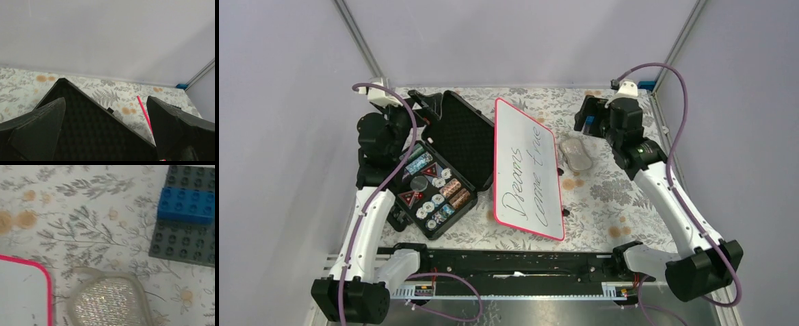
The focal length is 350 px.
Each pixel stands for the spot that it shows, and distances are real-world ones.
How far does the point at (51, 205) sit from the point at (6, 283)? The actual distance between the point at (6, 283) and the point at (51, 205) is close to 15.3cm.
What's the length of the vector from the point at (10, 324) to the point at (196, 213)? The straight-line distance between the point at (10, 324) and the point at (196, 213) is 24.7cm.
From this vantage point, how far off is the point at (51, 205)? The estimated depth of the point at (51, 205) from the camera is 49.0cm.
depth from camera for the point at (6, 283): The point at (6, 283) sits 37.7cm from the camera.
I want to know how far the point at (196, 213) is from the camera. The depth of the point at (196, 213) is 42.8cm.
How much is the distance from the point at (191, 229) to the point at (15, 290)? As the crow flies, the point at (191, 229) to the point at (15, 290) is 21.9cm.
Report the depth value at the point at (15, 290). From the look of it, the point at (15, 290) is 38.1cm from the camera.
